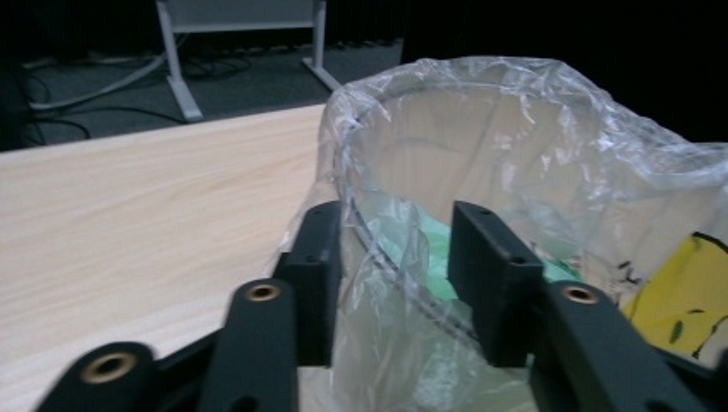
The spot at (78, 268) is 0.0 centimeters above the table.
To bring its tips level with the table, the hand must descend 15.1 centimeters.
